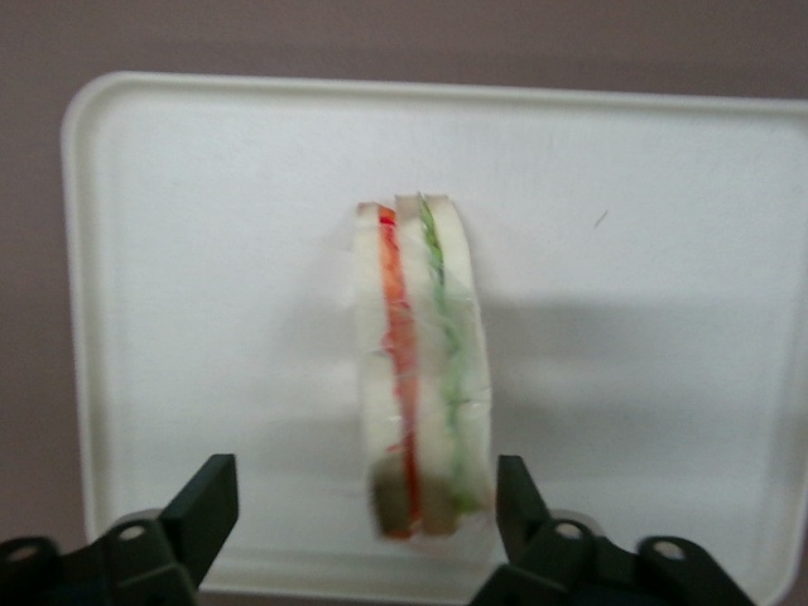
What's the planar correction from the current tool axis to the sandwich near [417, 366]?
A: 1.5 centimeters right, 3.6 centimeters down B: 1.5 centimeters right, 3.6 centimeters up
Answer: B
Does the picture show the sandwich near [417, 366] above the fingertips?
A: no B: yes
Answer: B
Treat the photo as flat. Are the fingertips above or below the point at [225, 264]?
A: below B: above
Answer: A
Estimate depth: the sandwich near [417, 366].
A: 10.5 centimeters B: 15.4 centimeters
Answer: B
